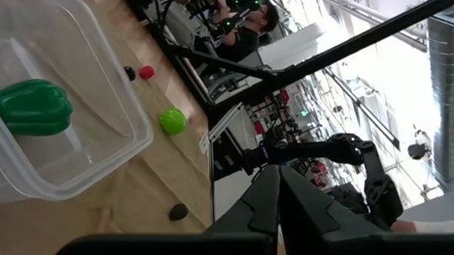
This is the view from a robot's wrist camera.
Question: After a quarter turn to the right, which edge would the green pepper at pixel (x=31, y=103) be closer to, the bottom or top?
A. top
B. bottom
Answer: A

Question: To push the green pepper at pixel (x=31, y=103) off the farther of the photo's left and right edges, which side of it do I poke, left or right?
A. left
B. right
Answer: A

